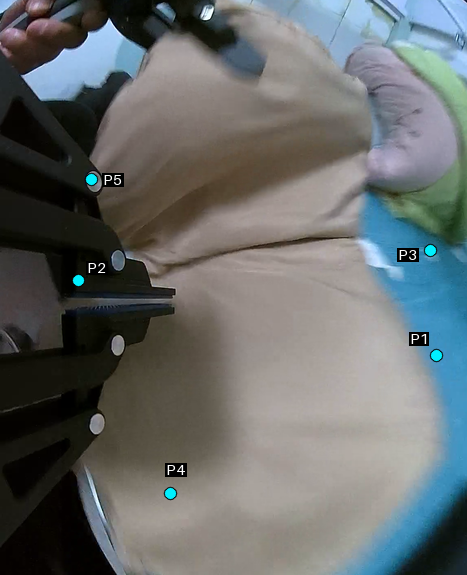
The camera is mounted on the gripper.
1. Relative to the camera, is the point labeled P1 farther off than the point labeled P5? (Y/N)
Y
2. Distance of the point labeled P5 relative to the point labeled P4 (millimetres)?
The distance is about 154 mm.
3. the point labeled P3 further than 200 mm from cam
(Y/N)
Y
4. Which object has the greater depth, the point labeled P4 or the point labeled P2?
The point labeled P4 is farther.
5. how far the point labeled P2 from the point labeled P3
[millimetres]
They're about 645 mm apart.
